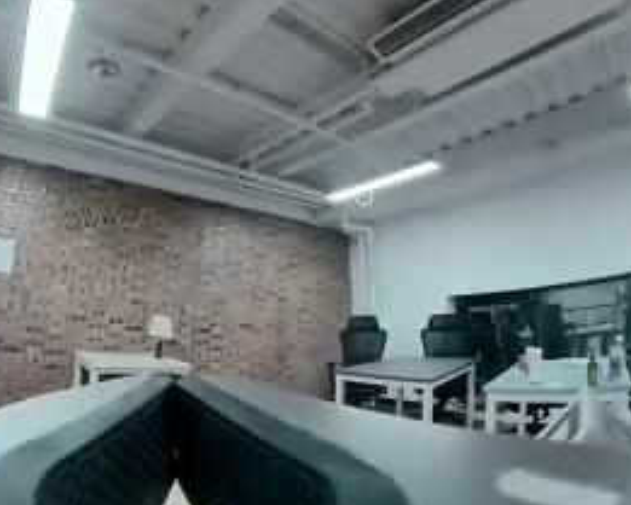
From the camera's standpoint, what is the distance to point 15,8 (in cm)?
138.9

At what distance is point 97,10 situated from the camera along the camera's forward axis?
1.635m

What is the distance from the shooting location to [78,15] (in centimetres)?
162.2

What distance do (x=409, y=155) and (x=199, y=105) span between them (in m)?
2.579

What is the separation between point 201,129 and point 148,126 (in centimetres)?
69.7

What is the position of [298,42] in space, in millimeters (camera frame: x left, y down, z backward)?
(33, -1388, -2264)

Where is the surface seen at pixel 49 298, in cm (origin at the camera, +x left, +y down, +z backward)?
(203.0, 43.9, -236.3)

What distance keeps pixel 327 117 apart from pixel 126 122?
5.608 feet

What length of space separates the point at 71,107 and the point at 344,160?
3.062 meters

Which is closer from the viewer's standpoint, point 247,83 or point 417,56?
point 417,56

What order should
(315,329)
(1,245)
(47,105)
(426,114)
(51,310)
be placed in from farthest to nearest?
1. (315,329)
2. (426,114)
3. (51,310)
4. (1,245)
5. (47,105)

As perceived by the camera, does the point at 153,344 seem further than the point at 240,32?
Yes

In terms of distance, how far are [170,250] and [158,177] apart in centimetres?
72.4

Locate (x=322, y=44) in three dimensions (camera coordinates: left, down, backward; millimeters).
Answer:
(-128, -1391, -2335)

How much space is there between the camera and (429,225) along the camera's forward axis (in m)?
4.685

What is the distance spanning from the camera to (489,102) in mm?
3318

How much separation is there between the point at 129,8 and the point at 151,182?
1.748 m

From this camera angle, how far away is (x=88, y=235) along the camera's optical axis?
2.660 m

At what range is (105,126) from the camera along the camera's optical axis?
2.934 meters

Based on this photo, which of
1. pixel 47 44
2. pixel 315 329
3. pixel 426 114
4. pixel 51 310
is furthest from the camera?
pixel 315 329

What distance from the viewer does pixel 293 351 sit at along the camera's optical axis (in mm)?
4326

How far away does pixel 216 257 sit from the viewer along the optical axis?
366.4 cm
